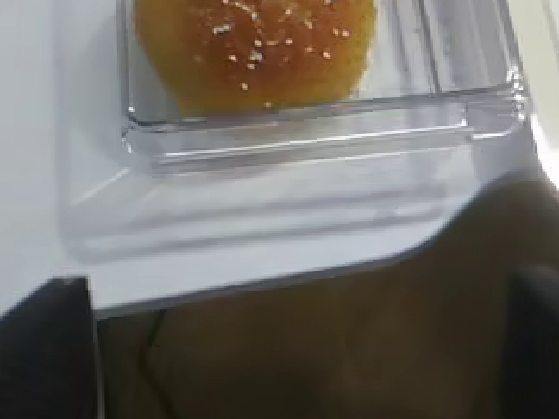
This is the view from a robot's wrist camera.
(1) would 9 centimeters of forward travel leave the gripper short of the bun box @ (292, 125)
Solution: Yes
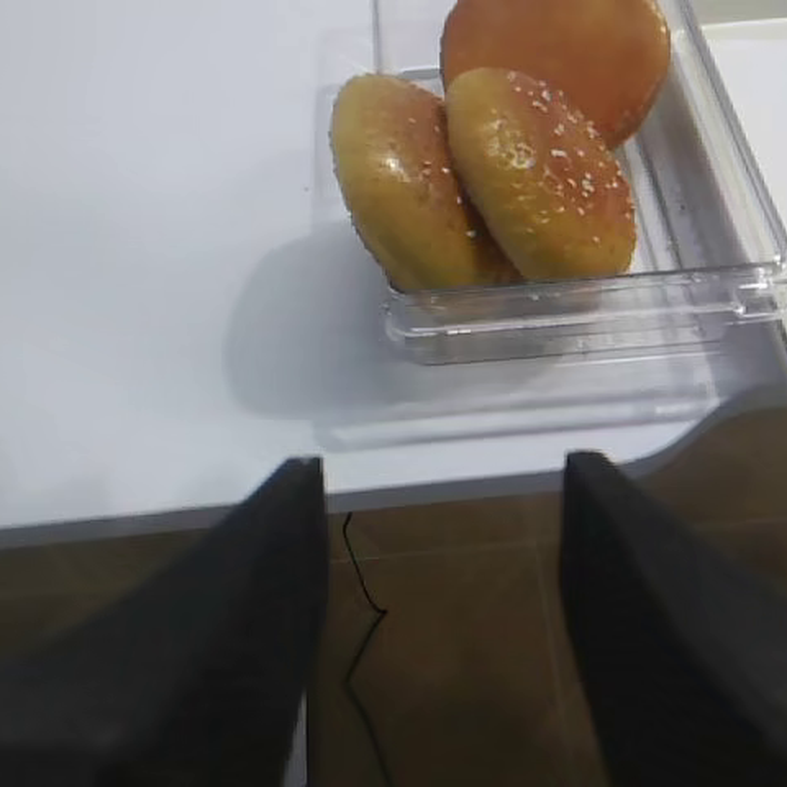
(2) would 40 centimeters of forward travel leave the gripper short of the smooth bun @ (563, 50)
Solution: No
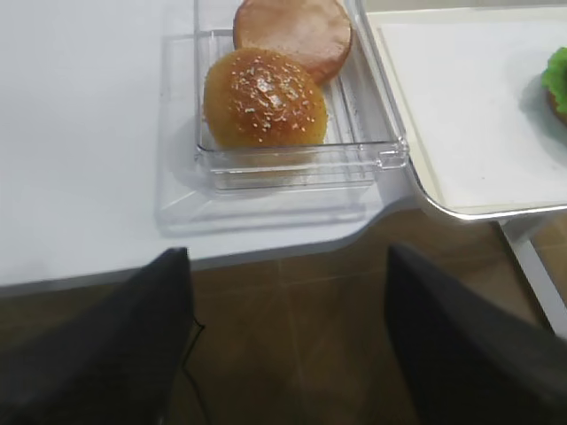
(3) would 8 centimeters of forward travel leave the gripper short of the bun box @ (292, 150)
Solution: Yes
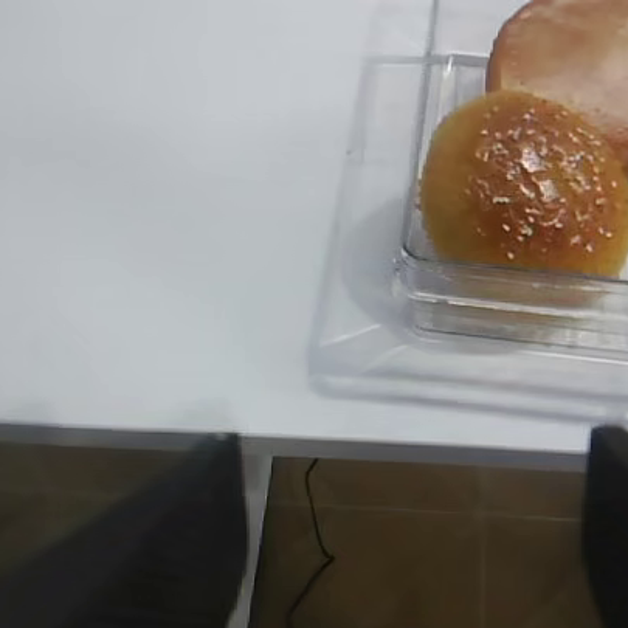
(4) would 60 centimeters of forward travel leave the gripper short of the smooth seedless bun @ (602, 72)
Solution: No
